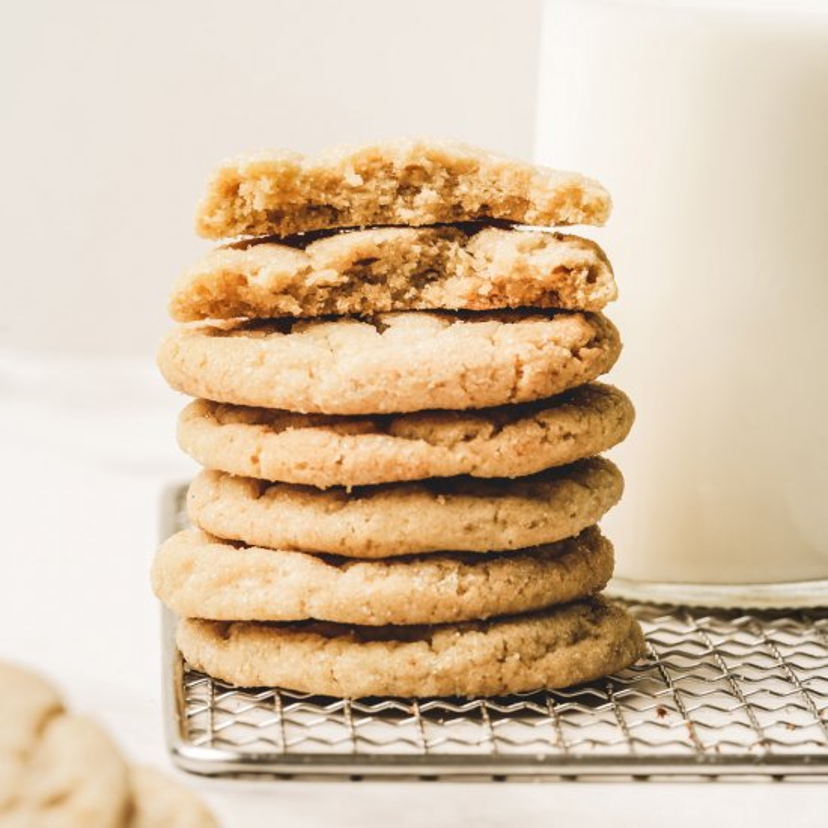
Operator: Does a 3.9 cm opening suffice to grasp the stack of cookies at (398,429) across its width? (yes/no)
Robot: no
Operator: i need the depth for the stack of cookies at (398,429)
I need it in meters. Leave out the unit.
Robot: 0.39
